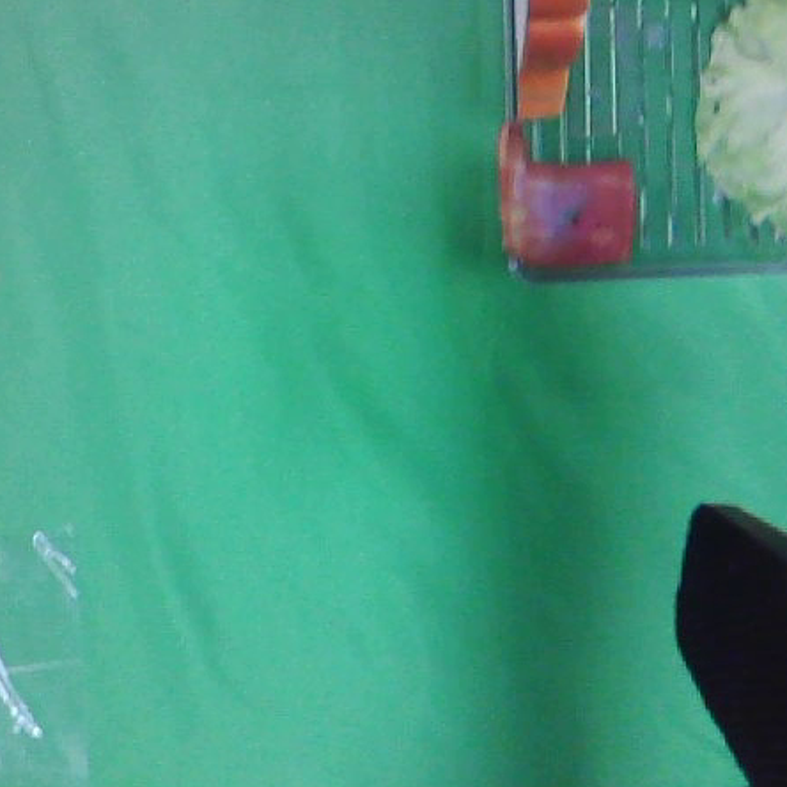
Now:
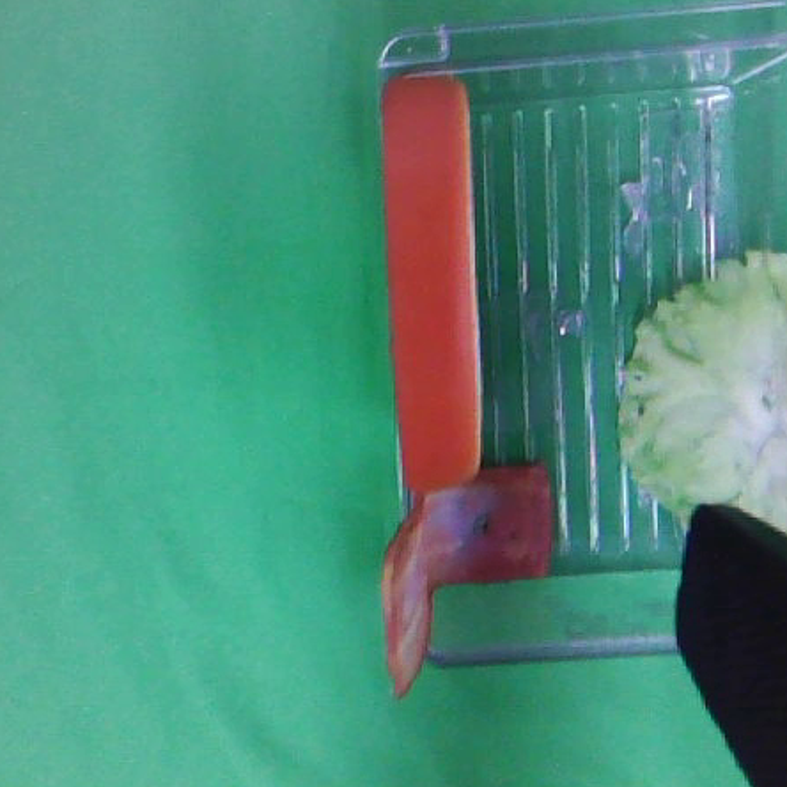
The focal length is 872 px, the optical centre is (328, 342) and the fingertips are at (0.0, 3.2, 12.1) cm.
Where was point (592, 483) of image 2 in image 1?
[671, 183]
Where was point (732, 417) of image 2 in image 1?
out of view
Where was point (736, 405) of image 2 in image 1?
out of view
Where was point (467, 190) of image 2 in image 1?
out of view
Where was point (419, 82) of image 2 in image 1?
out of view
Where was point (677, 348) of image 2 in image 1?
[749, 51]
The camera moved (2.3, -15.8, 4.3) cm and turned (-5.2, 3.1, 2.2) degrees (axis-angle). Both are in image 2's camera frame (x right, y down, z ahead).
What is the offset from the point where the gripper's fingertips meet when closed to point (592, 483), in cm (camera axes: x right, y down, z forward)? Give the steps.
Same point in image 1: (671, 183)
Lens distortion: small
Without the rotation = (671, 183) rotated by (5.2, -3.1, -2.2) degrees = (616, 91)
Parallax in y = 91 − 483 = -392 px
Pixels from centre = 91 − 342 = -251 px
Depth = (focal length × move down − pixels from centre × move ahead) ÷ parallax = (872 × (-15.8) − (-251) × 4.3) ÷ (-392) = (-13777.6 − (-1079.3)) ÷ (-392) = -12698.3 ÷ (-392) = 32.4 cm
Right of the camera = (x − centre x) × depth ÷ focal length = (592 − 328) × 32.4 ÷ 872 = 9.8 cm
Down from the camera = (y − centre y) × depth ÷ focal length = (483 − 342) × 32.4 ÷ 872 = 5.2 cm
From the fingertips = (right, down, depth) − fingertips = (9.8, 5.2, 32.4) − (0.0, 3.2, 12.1) = (9.8, 2.0, 20.3) cm
Between the fingers? no
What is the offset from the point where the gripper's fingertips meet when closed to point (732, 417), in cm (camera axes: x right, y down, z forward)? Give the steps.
Same point in image 1: out of view, so can't triangulate
Estimated depth ≈ 30.5 cm
Right of the camera = (x − centre x) × depth ÷ focal length = (732 − 328) × 30.5 ÷ 872 = 14.1 cm
Down from the camera = (y − centre y) × depth ÷ focal length = (417 − 342) × 30.5 ÷ 872 = 2.6 cm
From the fingertips = (right, down, depth) − fingertips = (14.1, 2.6, 30.5) − (0.0, 3.2, 12.1) = (14.1, -0.6, 18.4) cm
Between the fingers? no
